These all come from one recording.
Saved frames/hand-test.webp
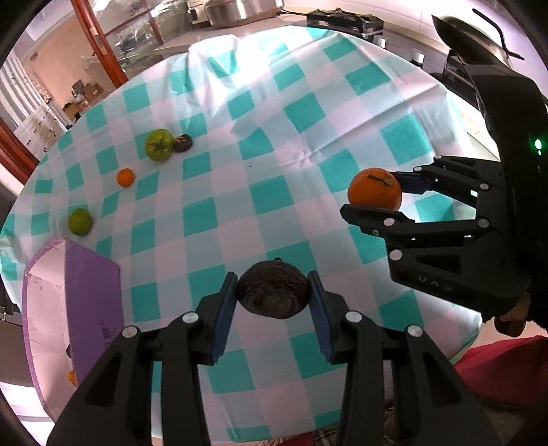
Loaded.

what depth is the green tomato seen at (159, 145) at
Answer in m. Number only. 0.343
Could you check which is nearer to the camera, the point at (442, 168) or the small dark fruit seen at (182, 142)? point at (442, 168)
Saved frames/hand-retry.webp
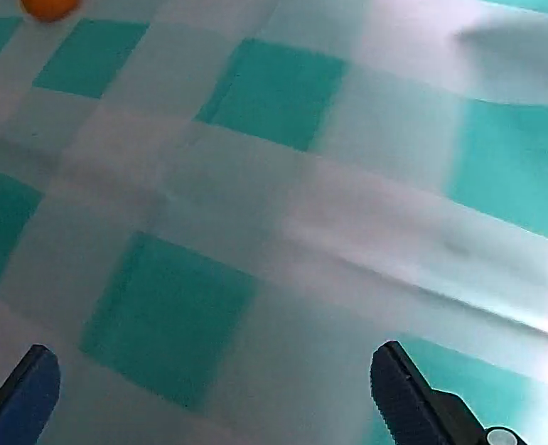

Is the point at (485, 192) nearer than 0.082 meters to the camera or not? No.
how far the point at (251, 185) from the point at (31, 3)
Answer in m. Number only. 0.198
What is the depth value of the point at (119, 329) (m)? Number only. 0.163
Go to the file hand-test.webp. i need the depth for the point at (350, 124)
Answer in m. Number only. 0.259
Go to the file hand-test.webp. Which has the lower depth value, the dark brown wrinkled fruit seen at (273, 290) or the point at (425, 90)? dark brown wrinkled fruit seen at (273, 290)
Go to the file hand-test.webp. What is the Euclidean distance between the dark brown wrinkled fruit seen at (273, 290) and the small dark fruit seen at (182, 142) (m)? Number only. 0.373
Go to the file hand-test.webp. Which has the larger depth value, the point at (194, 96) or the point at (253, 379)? point at (194, 96)
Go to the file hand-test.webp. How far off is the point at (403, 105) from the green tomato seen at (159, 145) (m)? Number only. 0.413
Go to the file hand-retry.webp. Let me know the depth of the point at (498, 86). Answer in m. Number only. 0.179
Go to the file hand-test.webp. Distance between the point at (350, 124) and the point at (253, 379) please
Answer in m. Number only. 0.357
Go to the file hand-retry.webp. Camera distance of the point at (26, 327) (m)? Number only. 0.166
